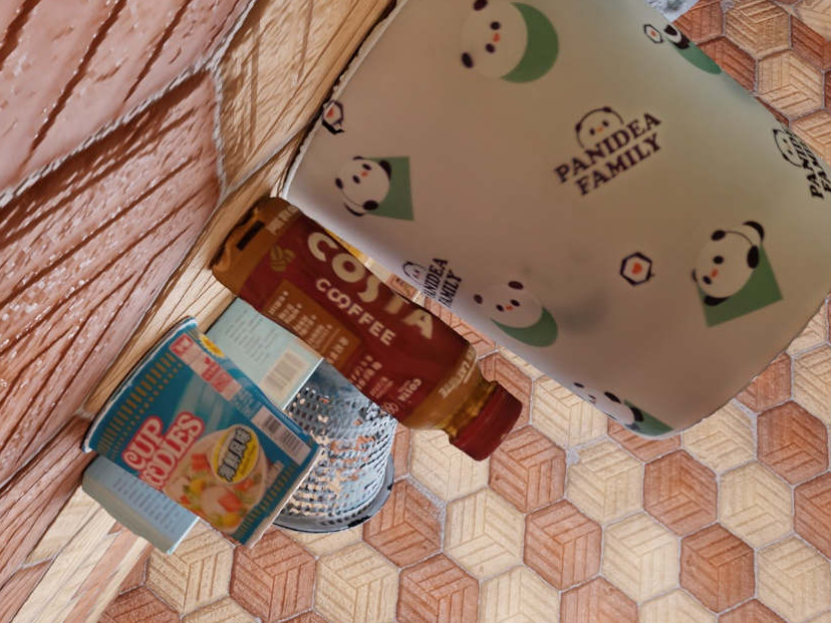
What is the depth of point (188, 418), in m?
0.479
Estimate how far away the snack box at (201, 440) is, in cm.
62.7
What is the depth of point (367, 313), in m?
0.460
